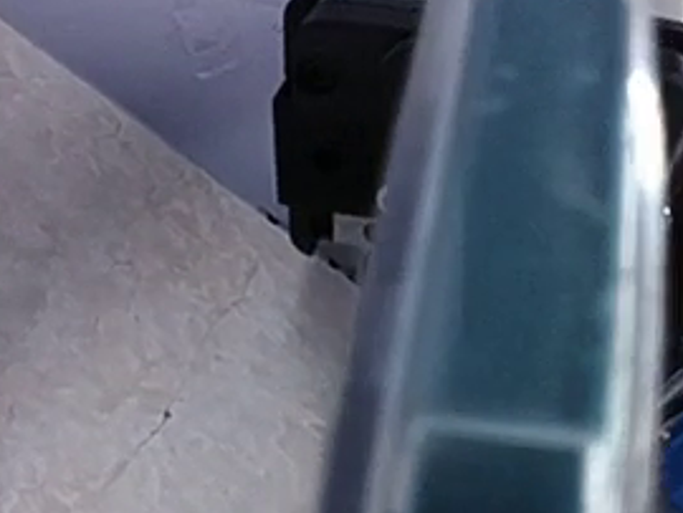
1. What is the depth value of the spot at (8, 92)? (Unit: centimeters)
Its depth is about 53.4 centimeters.
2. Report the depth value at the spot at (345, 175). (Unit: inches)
It's 6.9 inches away.
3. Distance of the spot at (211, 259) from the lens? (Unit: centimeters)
It's roughly 55.6 centimeters from the lens.
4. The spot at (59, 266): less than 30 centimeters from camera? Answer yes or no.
no
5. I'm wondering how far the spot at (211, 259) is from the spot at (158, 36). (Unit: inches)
Roughly 8.5 inches in a straight line.
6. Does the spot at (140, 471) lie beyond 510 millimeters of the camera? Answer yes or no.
no
